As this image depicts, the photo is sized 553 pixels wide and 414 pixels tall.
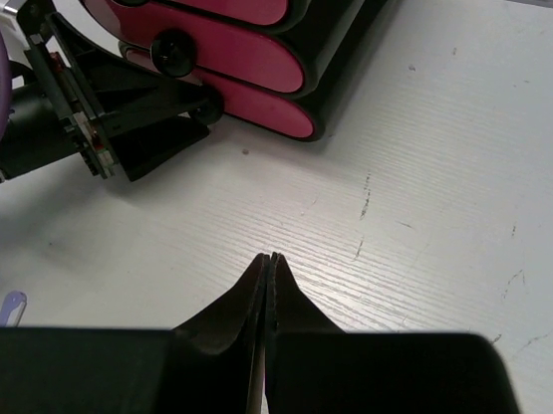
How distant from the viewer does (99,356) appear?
0.033 meters

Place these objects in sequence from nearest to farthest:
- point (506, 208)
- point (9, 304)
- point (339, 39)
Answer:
point (339, 39) < point (506, 208) < point (9, 304)

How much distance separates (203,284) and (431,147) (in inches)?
8.17

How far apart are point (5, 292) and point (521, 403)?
39.7 centimetres

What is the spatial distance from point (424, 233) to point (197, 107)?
0.197 metres

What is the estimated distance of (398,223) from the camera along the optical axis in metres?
0.288

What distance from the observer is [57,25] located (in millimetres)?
280

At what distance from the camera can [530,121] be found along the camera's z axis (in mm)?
298

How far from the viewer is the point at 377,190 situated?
0.301m

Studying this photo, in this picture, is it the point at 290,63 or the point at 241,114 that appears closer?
the point at 290,63

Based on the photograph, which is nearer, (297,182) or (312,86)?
(312,86)

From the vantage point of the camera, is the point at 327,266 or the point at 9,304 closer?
the point at 327,266

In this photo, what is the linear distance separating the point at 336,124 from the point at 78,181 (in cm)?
23.6

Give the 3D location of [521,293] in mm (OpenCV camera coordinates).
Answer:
(165, 58, 254)

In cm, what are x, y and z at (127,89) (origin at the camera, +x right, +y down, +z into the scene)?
(-10.5, -8.3, 28.0)

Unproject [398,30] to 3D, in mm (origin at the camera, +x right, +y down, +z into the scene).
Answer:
(110, -160, 353)

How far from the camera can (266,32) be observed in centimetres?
21.8

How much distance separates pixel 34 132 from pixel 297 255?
20.5 centimetres

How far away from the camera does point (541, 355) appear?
238mm

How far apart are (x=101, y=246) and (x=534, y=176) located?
34.5 cm

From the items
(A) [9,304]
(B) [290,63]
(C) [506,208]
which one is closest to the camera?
(B) [290,63]

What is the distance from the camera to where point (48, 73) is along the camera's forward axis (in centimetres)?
26.1

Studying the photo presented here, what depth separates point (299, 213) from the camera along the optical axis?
30.6cm
